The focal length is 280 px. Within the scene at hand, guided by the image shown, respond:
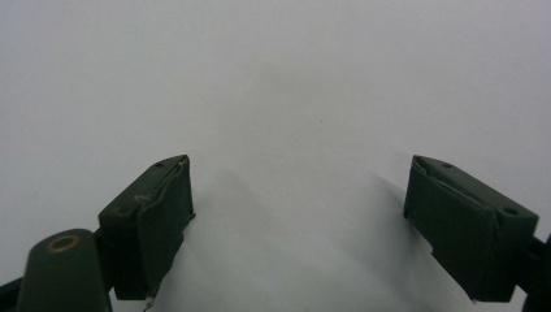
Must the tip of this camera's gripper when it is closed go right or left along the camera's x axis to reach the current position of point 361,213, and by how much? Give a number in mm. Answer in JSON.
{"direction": "right", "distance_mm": 24}

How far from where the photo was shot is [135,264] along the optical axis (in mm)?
61

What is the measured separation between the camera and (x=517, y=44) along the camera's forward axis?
15.7 cm

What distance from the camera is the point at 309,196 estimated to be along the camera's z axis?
10.9 centimetres

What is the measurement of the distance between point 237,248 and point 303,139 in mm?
52

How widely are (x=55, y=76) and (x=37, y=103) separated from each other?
17 millimetres

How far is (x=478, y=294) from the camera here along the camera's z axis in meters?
0.061

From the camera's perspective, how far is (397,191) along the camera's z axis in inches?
4.39

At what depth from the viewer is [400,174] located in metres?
0.115

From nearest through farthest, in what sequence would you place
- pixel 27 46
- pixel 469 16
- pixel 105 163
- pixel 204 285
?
pixel 204 285 < pixel 105 163 < pixel 27 46 < pixel 469 16

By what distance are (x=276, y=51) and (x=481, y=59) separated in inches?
4.33

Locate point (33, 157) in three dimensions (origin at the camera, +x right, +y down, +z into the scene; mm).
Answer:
(-98, 1, 114)

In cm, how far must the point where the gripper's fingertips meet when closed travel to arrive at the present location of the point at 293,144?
1.3

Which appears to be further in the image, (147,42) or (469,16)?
(469,16)

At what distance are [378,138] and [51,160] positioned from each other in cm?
13.7

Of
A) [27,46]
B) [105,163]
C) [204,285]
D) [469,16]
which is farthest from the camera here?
[469,16]

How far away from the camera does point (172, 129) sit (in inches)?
4.80

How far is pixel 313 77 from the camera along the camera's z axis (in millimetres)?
139

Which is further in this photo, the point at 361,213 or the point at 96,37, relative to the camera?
the point at 96,37

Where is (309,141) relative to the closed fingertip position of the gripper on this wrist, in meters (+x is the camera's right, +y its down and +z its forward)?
(0.006, -0.013, 0.009)

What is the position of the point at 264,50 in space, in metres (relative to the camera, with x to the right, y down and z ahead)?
(-0.005, -0.055, 0.147)

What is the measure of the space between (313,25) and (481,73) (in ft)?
0.299

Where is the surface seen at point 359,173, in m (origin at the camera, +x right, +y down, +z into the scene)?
(0.034, 0.007, 0.115)

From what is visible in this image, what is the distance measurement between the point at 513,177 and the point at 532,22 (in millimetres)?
116

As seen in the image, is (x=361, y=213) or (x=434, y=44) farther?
(x=434, y=44)

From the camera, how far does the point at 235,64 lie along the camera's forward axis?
0.141 metres

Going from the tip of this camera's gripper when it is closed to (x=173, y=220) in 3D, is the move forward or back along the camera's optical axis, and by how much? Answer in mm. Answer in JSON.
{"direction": "back", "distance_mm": 38}
